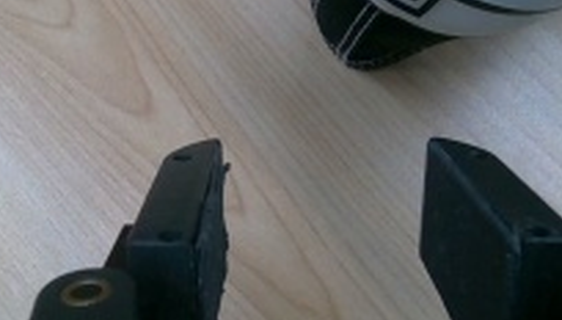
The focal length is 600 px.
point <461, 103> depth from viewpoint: 0.176 m
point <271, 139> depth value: 0.173 m
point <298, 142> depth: 0.173 m
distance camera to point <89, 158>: 0.171 m
